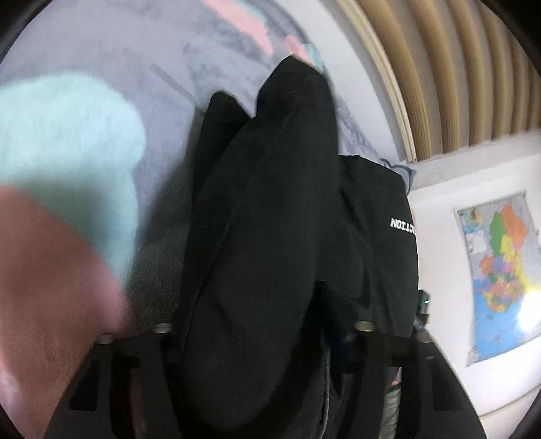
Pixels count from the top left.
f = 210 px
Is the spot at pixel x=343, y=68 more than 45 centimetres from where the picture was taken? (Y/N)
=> Y
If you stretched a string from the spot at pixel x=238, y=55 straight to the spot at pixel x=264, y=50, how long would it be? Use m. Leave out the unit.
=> 0.096
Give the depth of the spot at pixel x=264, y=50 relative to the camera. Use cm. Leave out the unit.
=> 22.7
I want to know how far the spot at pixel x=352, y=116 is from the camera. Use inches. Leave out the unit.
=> 31.9
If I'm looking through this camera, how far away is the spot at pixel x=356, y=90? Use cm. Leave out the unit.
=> 68.9
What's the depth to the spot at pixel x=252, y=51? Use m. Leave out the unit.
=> 0.194
